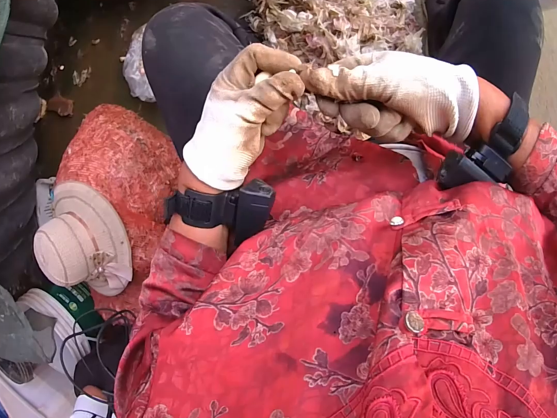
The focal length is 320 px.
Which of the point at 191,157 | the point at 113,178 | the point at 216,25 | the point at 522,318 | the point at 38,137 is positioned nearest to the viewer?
the point at 522,318

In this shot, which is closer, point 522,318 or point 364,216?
point 522,318

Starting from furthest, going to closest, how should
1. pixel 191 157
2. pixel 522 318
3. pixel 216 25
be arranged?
1. pixel 216 25
2. pixel 191 157
3. pixel 522 318

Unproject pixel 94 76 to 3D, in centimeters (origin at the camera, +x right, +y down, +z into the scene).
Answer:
(-60.1, -40.5, 82.8)

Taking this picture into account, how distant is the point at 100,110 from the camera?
739 mm

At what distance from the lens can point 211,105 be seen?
26.9 centimetres

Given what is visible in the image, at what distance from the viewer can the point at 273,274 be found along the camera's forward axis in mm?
230

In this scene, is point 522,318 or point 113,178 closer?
point 522,318

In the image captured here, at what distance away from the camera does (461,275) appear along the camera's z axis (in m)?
0.162

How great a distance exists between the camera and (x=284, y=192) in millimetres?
341

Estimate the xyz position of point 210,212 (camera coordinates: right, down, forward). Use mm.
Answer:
(-65, 4, 303)

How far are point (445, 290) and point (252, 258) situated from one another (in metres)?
0.149

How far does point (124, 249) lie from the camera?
0.675 meters

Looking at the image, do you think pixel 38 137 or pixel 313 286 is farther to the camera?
pixel 38 137

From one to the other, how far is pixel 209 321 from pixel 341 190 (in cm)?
17.6

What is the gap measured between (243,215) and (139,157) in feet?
1.623

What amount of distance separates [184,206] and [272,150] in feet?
0.405

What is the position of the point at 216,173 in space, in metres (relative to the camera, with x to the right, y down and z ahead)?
(-0.057, -0.032, 0.284)

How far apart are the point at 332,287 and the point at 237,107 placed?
0.164m

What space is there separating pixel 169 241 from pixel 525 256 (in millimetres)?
316

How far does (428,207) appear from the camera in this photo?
20.7 cm

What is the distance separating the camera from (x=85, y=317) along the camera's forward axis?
78.1 centimetres

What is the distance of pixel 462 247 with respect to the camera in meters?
0.172
